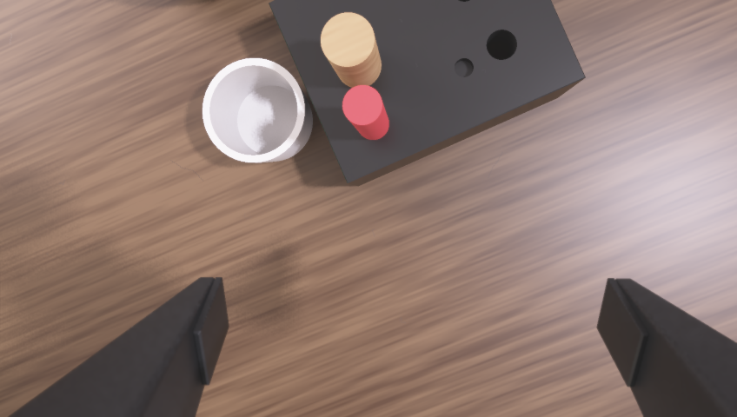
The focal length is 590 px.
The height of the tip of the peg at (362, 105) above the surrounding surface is 0.06 m.
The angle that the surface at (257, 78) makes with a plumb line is 5 deg.
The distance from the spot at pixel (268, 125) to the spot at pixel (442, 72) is 0.12 m.
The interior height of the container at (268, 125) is 0.04 m.
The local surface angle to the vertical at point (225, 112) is 5 deg.
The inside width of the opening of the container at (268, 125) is 0.05 m.
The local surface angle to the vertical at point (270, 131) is 90 deg.
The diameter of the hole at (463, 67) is 0.01 m.
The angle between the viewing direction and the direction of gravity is 5 deg.
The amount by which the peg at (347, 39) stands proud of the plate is 0.05 m.
